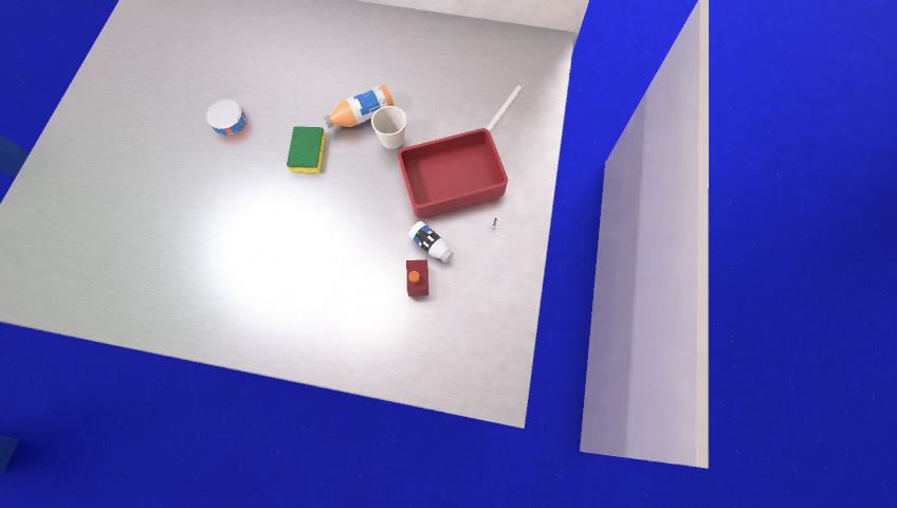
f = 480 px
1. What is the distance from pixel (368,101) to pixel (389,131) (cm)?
about 8.7 centimetres
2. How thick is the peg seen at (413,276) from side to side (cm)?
about 2.2 centimetres
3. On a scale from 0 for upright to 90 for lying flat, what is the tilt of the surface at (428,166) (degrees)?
about 90°
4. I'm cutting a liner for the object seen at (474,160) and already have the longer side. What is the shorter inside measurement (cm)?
about 14.5 centimetres
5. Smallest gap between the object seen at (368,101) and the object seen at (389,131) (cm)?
about 3.0 centimetres
